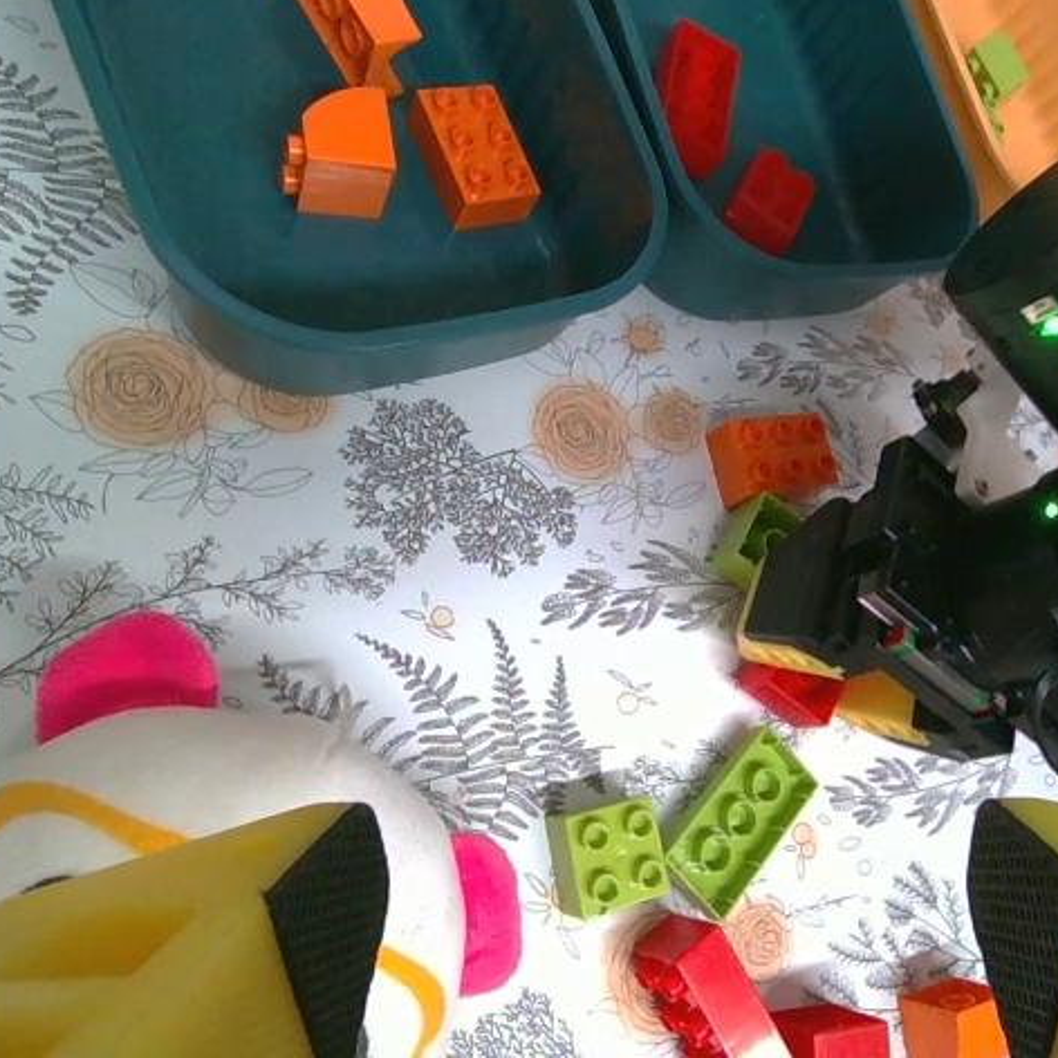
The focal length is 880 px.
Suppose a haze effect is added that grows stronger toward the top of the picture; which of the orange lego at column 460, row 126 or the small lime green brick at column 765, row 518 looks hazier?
the orange lego

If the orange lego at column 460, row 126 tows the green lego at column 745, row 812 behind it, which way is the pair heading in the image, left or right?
left

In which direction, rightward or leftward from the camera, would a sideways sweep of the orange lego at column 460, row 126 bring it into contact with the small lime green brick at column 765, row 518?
rightward

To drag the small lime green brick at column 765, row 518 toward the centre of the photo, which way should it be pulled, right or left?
left

